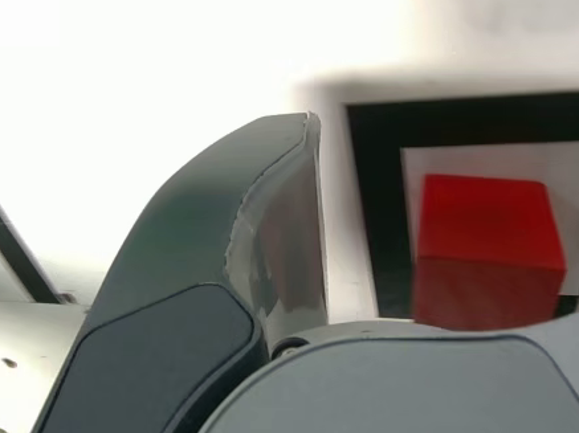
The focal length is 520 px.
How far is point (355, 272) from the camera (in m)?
0.215
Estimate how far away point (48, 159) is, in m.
0.215
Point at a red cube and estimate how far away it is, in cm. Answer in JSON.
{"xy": [489, 268], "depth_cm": 14.7}
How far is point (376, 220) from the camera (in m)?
0.197
